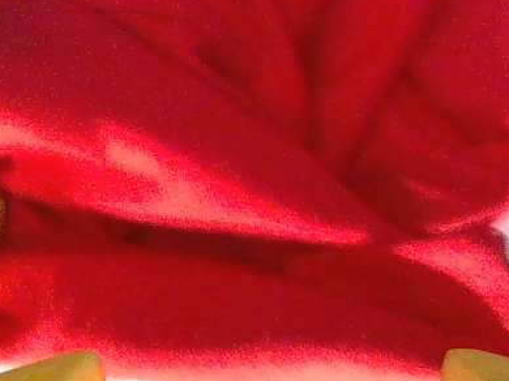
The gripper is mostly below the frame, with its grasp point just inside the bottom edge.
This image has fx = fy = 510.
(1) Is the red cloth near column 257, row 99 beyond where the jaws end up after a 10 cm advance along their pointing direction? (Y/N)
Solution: N
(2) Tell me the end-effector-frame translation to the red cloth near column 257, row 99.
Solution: left 0.3 cm, up 3.2 cm and forward 6.5 cm
